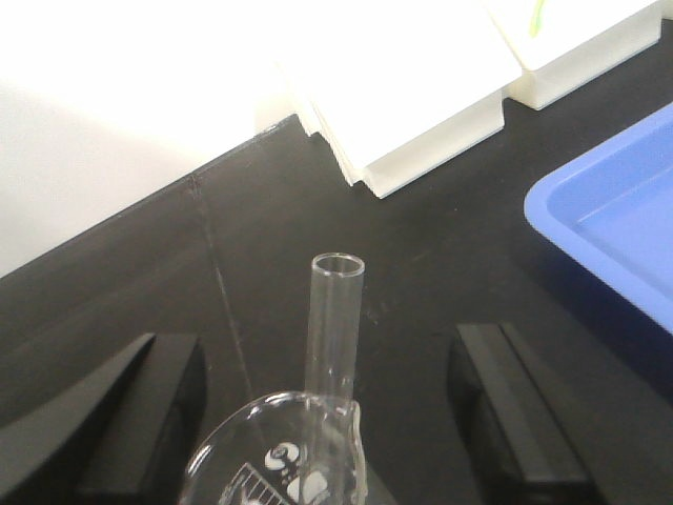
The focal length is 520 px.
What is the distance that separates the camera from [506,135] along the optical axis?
443mm

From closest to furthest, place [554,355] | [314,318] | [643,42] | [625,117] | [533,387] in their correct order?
[533,387]
[314,318]
[554,355]
[625,117]
[643,42]

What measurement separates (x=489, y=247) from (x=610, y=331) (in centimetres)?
9.8

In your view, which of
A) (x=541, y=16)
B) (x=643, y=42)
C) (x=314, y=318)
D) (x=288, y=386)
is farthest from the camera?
(x=541, y=16)

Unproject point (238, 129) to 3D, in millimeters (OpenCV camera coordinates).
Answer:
(-114, -128, 652)

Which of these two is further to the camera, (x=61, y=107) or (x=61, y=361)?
(x=61, y=107)

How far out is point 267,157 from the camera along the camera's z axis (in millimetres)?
605

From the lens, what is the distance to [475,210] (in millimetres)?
390

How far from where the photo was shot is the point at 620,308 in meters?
0.29

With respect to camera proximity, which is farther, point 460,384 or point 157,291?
point 157,291

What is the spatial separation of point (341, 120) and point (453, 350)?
0.32m

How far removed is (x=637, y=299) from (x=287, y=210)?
317 mm

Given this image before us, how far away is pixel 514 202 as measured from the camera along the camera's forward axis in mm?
380

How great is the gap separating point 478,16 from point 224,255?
0.988ft

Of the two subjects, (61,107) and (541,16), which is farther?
(61,107)

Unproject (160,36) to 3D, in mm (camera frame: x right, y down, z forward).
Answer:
(-186, -217, 574)

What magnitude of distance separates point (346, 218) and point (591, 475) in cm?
38.6

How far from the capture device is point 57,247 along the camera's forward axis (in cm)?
65.3

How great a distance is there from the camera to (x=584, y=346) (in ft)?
0.91

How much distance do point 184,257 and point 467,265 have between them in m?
0.29

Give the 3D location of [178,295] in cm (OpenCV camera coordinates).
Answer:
(-13.7, 5.8, 47.2)

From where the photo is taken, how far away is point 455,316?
12.90 inches

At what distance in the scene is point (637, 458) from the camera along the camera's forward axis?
2.80 inches
